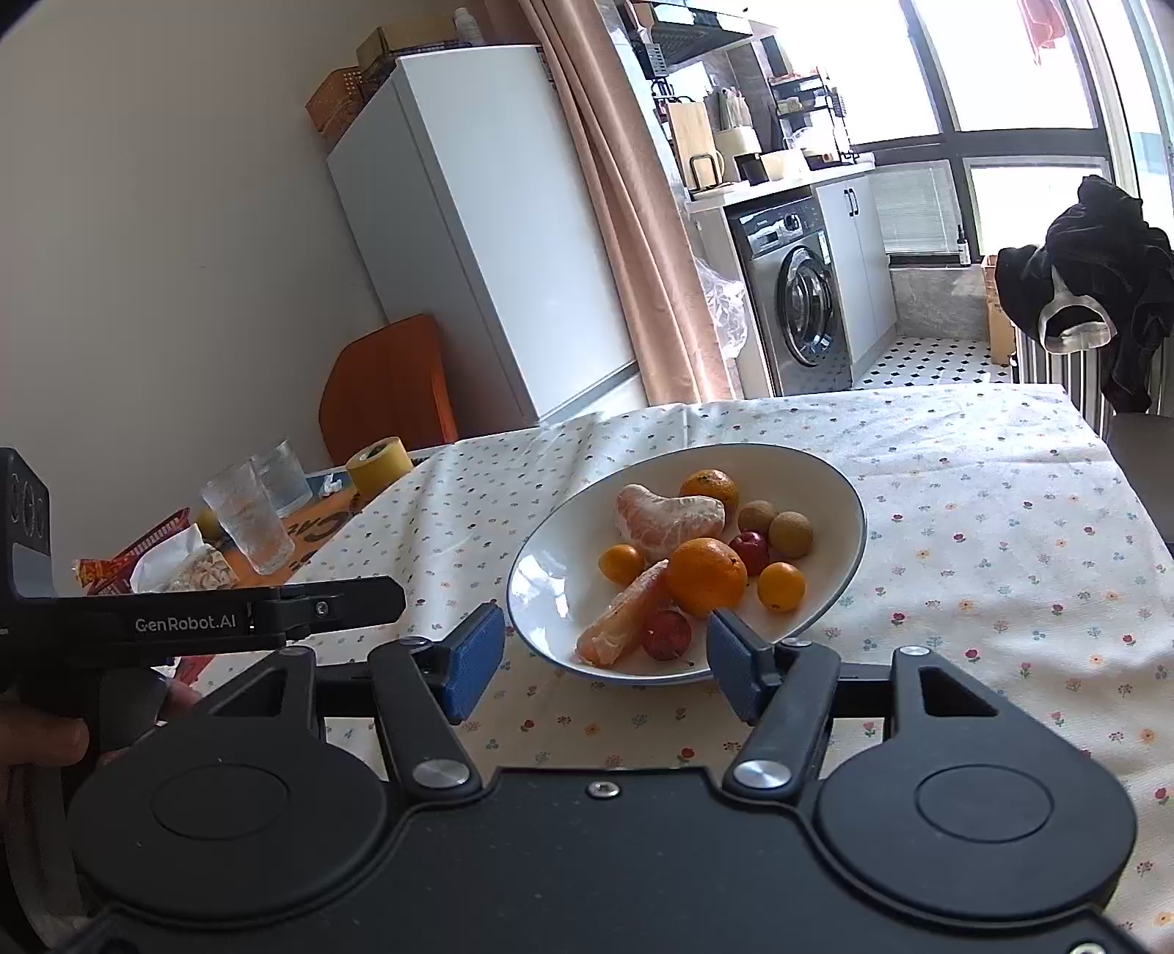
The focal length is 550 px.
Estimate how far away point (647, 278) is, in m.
1.244
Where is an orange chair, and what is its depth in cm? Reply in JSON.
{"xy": [386, 390], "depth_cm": 125.0}
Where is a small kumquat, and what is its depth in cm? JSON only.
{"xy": [621, 563], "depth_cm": 33.1}
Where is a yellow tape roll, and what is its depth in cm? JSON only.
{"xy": [378, 464], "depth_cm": 63.0}
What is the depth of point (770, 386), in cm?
171.2
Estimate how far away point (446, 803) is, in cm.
5.1
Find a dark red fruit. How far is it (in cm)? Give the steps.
Pixel: (666, 635)
Edge pixels: (666, 609), (666, 662)
Size in pixels = 662 - 609 = 53 px
Actual size ≈ 2.7 cm
Distance = focal length · actual size / size in pixels = 550 · 2.7 / 53 = 28.0 cm
